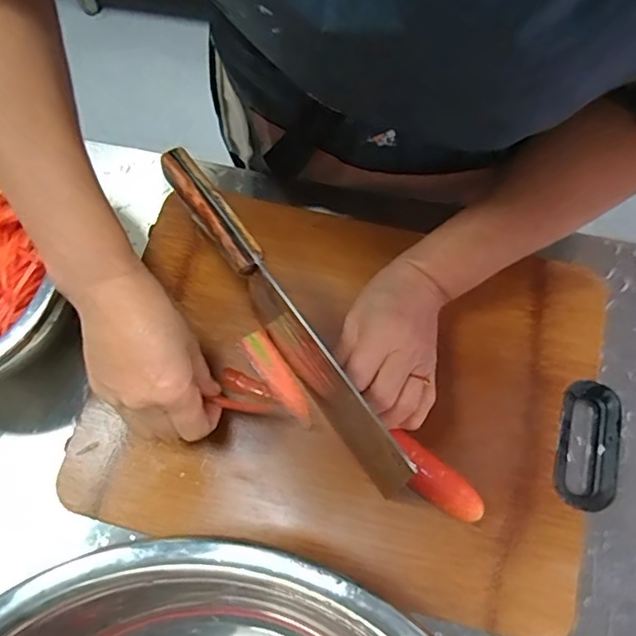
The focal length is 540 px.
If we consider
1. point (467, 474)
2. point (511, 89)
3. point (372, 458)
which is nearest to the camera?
point (511, 89)

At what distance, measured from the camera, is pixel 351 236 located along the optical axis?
470mm

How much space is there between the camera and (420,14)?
21.3 cm

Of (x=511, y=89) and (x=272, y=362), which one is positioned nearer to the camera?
(x=511, y=89)

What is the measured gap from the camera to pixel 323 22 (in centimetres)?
23.8

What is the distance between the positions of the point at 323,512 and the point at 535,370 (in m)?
0.204

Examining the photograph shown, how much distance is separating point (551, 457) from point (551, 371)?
6.8 cm

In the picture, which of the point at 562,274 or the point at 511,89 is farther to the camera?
the point at 562,274

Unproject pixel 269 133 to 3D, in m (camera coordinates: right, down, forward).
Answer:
(-0.040, -0.151, 0.444)

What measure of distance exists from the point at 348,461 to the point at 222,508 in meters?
0.103

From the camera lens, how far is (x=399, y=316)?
384mm

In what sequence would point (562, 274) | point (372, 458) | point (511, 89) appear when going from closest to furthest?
1. point (511, 89)
2. point (372, 458)
3. point (562, 274)

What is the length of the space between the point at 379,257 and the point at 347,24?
0.242 metres

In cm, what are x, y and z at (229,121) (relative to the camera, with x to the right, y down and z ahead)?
(-10.2, -22.7, 62.8)

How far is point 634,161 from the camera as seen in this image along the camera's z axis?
35.1cm

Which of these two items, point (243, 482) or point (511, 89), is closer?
point (511, 89)

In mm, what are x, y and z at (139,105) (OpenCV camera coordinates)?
(-453, -536, 1376)

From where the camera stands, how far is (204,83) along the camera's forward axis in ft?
5.025

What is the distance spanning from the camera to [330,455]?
419 millimetres

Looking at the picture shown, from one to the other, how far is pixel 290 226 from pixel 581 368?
26.7cm

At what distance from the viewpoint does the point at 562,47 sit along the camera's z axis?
0.223m

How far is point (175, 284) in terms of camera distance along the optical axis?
1.549ft

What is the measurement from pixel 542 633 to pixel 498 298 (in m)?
0.250
